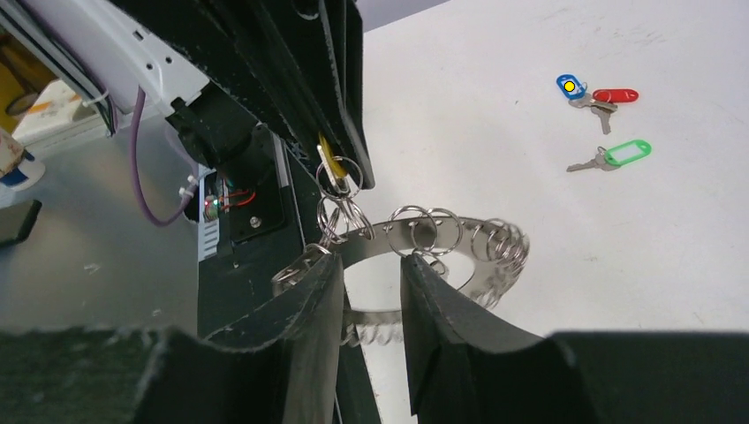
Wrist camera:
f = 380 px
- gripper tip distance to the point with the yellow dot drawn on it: 44.6 centimeters
